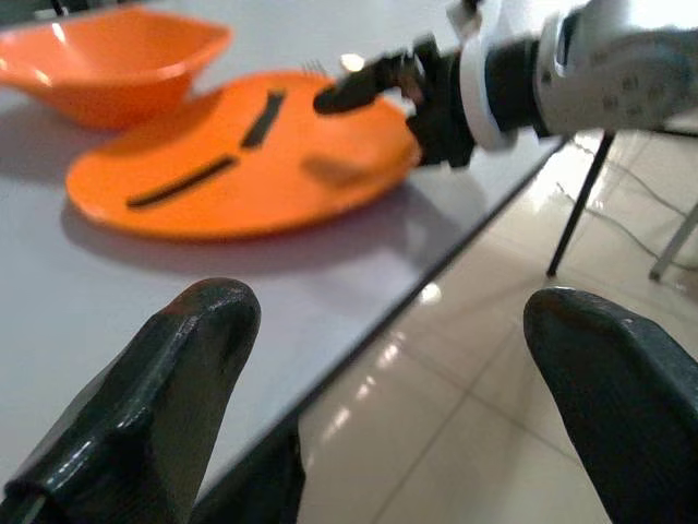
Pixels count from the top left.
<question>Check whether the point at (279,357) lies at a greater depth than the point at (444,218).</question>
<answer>no</answer>
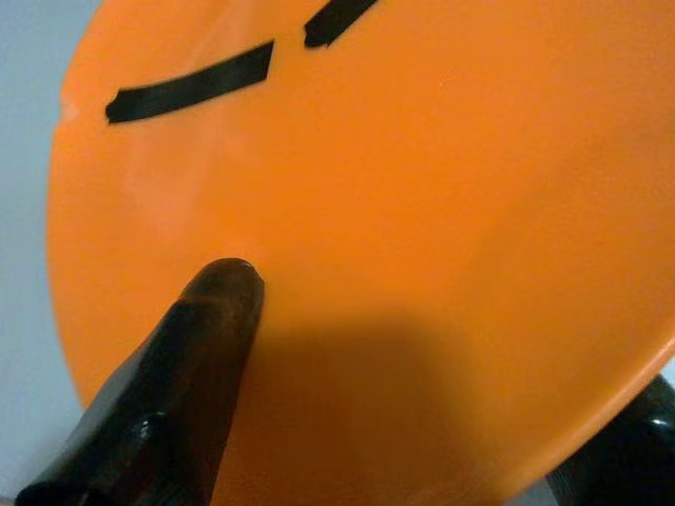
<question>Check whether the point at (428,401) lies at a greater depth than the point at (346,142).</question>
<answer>no</answer>
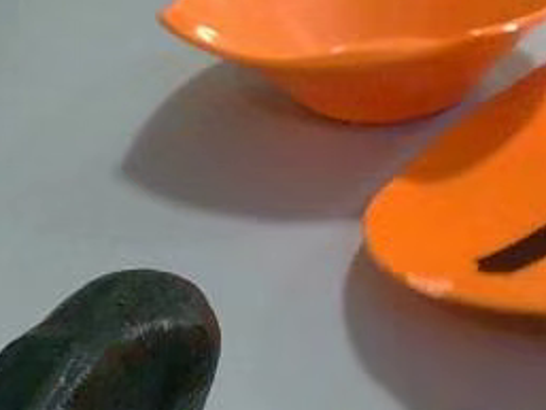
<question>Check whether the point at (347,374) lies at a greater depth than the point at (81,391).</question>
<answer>yes</answer>
